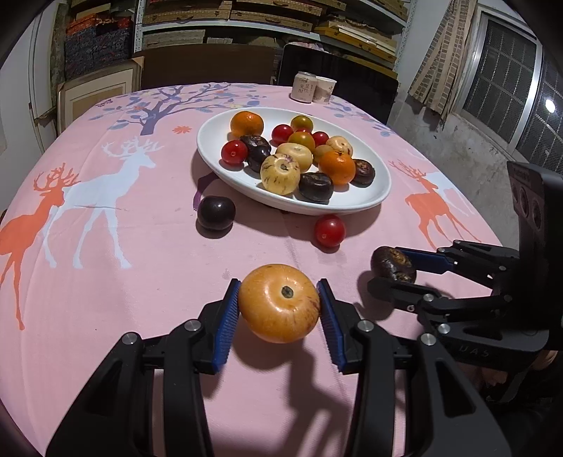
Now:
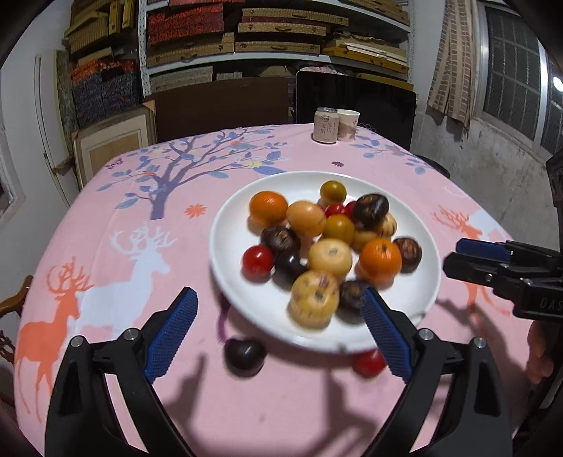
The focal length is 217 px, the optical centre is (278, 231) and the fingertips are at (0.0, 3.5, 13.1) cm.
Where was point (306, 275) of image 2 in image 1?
[274, 155]
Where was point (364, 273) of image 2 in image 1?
[322, 172]
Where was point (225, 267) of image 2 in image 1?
[208, 154]
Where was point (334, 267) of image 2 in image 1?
[297, 159]
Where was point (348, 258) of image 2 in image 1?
[310, 157]
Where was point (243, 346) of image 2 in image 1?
[216, 201]
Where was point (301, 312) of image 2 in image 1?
[268, 179]
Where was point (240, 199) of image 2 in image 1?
[223, 117]
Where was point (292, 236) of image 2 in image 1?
[264, 141]
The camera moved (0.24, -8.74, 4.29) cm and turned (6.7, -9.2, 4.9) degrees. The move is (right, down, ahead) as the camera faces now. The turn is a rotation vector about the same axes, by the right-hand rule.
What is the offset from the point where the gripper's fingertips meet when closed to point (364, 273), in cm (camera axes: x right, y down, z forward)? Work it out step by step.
In image 1: (322, 172)
Lens distortion: too large to triangulate
Depth by eye ≈ 19.7 cm
Right of the camera ≈ 8.4 cm
Down from the camera ≈ 4.1 cm
From the fingertips = (right, down, depth) - fingertips = (8.4, 4.1, 19.7) - (0.0, 3.5, 13.1) = (8.4, 0.6, 6.6) cm
If I closed now, would that point be between the fingertips? no
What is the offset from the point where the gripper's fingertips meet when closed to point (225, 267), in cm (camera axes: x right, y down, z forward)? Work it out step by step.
In image 1: (208, 154)
Lens distortion: too large to triangulate
Depth by eye ≈ 19.3 cm
Right of the camera = (x - centre x) × depth / focal length = (225 - 278) × 19.3 / 217 = -4.7 cm
Down from the camera = (y - centre y) × depth / focal length = (267 - 231) × 19.3 / 217 = 3.2 cm
From the fingertips = (right, down, depth) - fingertips = (-4.7, 3.2, 19.3) - (0.0, 3.5, 13.1) = (-4.7, -0.3, 6.2) cm
If I closed now, would that point be between the fingertips? no
